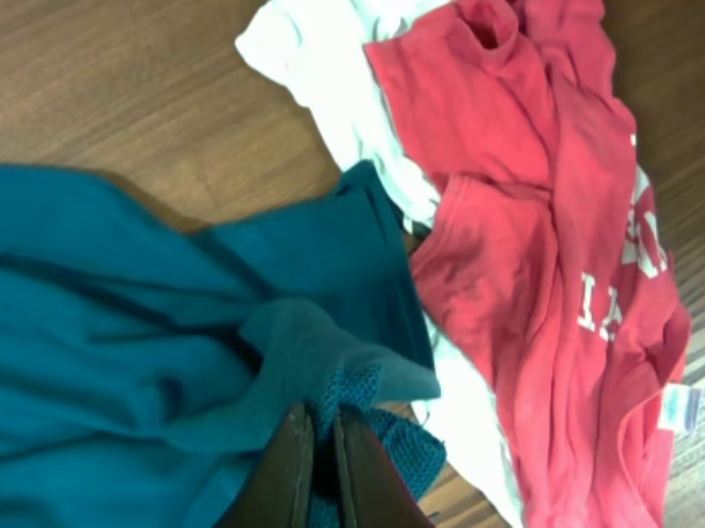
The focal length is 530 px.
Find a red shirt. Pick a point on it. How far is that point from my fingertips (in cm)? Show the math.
Where the fingertips would meet: pixel (331, 427), depth ≈ 9.5 cm
Red shirt: pixel (543, 271), depth ≈ 36.0 cm
Forward = object depth − fingertip depth = 36.0 − 9.5 = 26.5 cm
Right of the fingertips ≈ 14.5 cm
Down from the fingertips ≈ -1.0 cm
Distance = √(forward² + right² + down²) = √(26.5² + 14.5² + (-1.0)²) = 30.2 cm
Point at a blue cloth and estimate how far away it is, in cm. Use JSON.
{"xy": [68, 357], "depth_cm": 39.2}
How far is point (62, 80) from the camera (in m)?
0.45
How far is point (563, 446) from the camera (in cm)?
36.9
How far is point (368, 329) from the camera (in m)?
0.37
